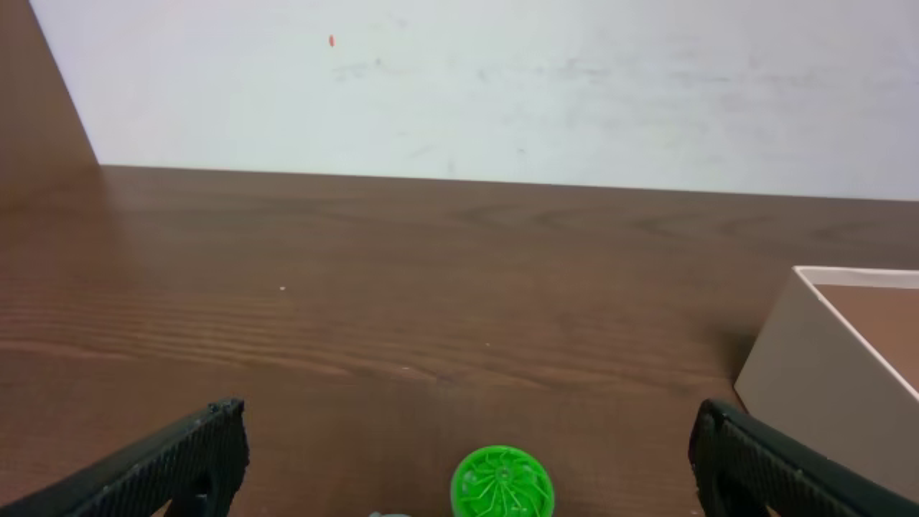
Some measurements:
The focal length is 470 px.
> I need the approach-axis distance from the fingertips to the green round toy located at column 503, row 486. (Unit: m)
approximately 0.086m
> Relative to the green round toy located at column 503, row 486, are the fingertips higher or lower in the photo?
higher
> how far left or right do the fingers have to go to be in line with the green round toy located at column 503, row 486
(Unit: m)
0.021m to the right
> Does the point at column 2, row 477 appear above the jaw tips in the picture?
no
